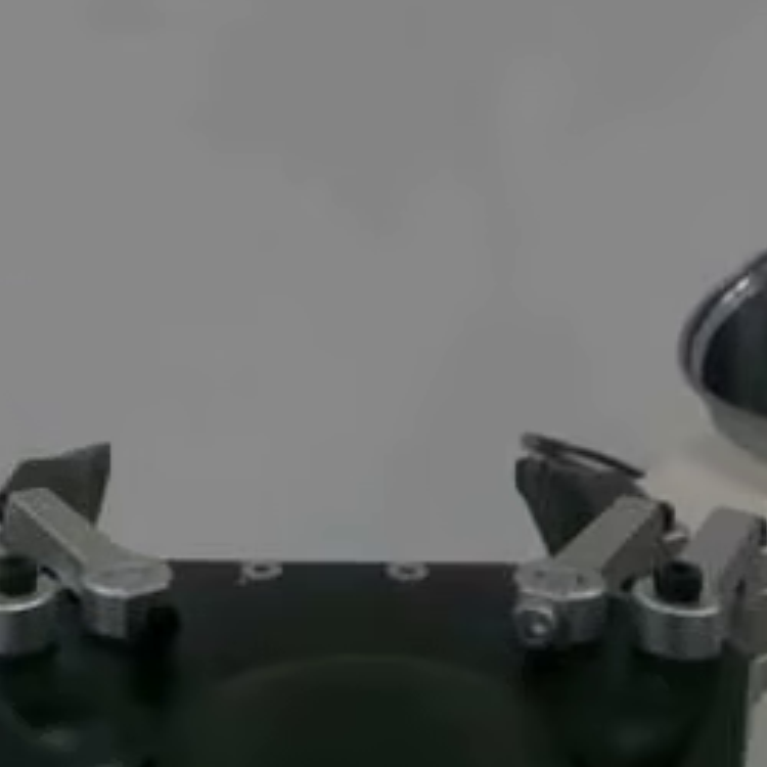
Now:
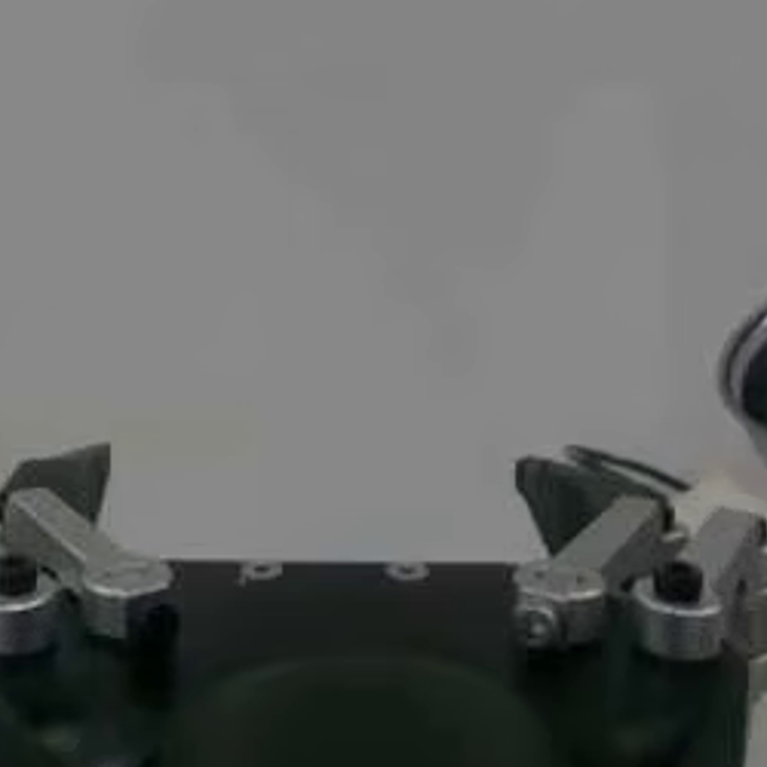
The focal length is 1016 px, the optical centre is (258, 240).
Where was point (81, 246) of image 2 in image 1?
[31, 237]
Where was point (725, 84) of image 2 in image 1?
[678, 66]
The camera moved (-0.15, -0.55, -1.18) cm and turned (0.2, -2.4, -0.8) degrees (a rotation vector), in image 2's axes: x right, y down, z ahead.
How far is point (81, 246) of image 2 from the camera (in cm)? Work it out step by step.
In image 1: (31, 237)
Lens distortion: small
Corrected for the turn = (31, 237) rotated by (-0.2, 2.4, 0.8) degrees = (75, 238)
Disparity in y = 238 - 246 = -8 px, too small to triangulate
Estimated depth ≈ 69.5 cm
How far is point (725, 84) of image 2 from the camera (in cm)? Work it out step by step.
In image 1: (678, 66)
Lens distortion: small
Corrected for the turn = (678, 66) rotated by (-0.2, 2.4, 0.8) degrees = (731, 73)
Disparity in y = 73 - 84 = -11 px
Pixels from centre = 73 - 240 = -167 px
Depth = (focal length * move down - pixels from centre * move ahead) / disparity = (1016 * (-0.55) - (-167) * (-1.18)) / (-11) = (-558.8 - 197.06) / (-11) = -755.86 / (-11) = 68.7 cm
